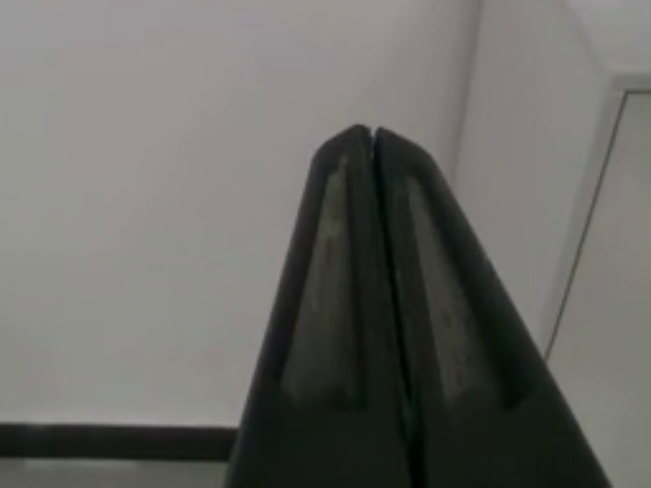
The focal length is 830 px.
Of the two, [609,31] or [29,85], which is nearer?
[609,31]

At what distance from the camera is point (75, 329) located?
77.5 cm

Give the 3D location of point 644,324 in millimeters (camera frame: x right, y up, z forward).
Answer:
(167, -41, 439)

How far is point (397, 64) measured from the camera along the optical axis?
583mm

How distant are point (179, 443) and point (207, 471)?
46 mm

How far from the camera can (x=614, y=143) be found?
1.181ft

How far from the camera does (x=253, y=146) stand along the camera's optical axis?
0.63 meters

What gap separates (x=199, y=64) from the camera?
0.58 m

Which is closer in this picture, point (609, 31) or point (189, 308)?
point (609, 31)

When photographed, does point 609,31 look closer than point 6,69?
Yes

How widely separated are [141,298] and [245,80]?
25.1 centimetres

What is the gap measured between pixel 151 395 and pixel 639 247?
22.47 inches

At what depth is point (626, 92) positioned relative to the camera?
0.34 meters

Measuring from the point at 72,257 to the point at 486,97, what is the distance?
383 mm

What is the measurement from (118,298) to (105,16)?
0.919 feet

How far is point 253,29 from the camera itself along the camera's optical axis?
0.56 metres

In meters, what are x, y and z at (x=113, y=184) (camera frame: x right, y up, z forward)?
(-0.170, 0.048, 0.656)

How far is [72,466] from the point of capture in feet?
2.96

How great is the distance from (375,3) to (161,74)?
162 millimetres

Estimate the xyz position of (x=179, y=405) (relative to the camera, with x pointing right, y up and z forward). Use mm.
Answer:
(-150, -164, 853)

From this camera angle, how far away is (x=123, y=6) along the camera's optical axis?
553 millimetres
